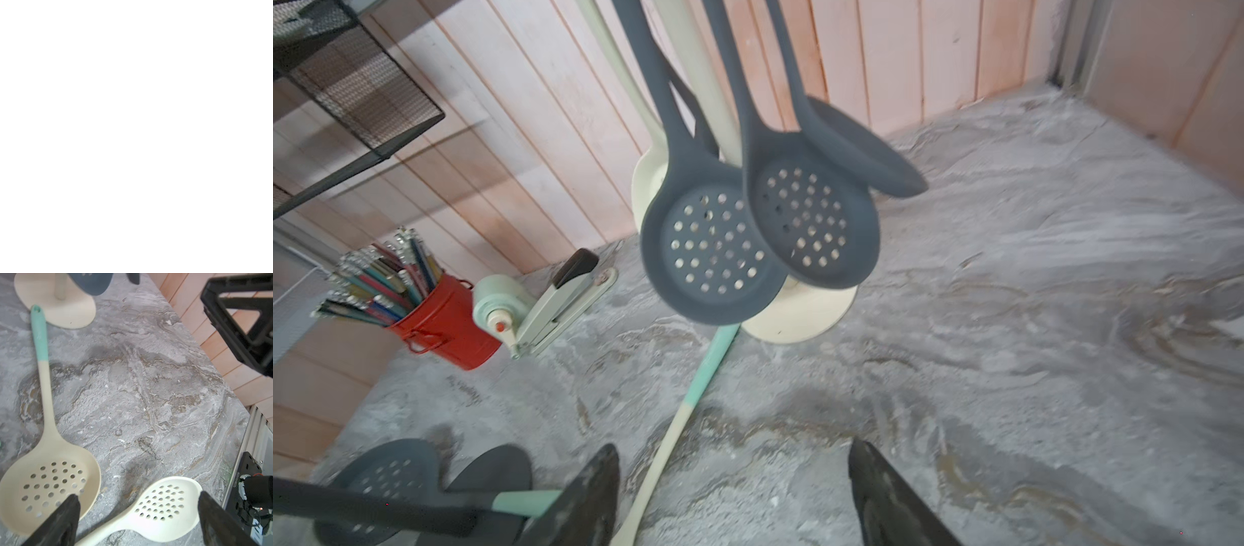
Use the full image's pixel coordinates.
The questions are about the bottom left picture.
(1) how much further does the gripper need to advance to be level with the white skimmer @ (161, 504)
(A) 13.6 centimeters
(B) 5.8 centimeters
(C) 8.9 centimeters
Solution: C
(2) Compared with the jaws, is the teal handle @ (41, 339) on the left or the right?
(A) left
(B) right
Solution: A
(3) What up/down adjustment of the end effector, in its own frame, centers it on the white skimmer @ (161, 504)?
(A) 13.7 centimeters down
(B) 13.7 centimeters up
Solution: A
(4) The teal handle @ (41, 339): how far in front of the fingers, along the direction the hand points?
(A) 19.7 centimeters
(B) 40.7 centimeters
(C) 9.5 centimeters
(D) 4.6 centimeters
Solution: A
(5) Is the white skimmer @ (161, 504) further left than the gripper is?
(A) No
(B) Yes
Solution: A
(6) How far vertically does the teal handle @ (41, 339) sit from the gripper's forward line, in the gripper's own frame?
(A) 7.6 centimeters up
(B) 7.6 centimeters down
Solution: A
